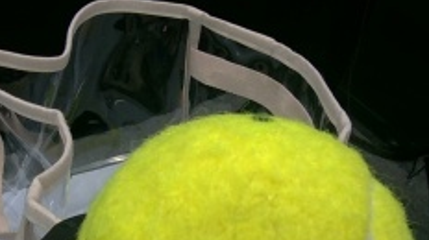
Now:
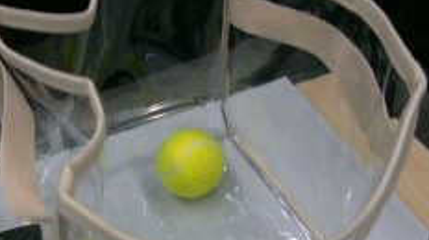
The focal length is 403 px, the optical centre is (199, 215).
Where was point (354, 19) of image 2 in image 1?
[295, 76]
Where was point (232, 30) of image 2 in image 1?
[192, 82]
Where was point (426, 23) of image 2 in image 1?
[370, 94]
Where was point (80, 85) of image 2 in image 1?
[50, 115]
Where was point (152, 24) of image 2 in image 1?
[121, 74]
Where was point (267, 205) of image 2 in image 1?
out of view
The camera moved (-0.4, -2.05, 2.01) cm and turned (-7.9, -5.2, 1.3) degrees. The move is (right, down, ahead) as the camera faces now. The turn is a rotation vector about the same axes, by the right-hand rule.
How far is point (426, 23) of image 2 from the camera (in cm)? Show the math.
In image 1: (370, 94)
Lens distortion: small
Without the rotation = (370, 94) rotated by (7.9, 5.2, -1.3) degrees = (422, 18)
Shift in y = 18 - 23 = -5 px, too small to triangulate
Depth ~ 139.0 cm
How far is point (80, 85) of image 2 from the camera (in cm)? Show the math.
In image 1: (50, 115)
Lens distortion: small
Without the rotation = (50, 115) rotated by (7.9, 5.2, -1.3) degrees = (82, 61)
Shift in y = 61 - 85 = -24 px
Pixels from centre = 61 - 215 = -154 px
Depth = (focal length * move down - pixels from centre * move ahead) / shift = (403 * (-2.05) - (-154) * 2.01) / (-24) = (-826.15 - (-309.54)) / (-24) = -516.61 / (-24) = 21.5 cm
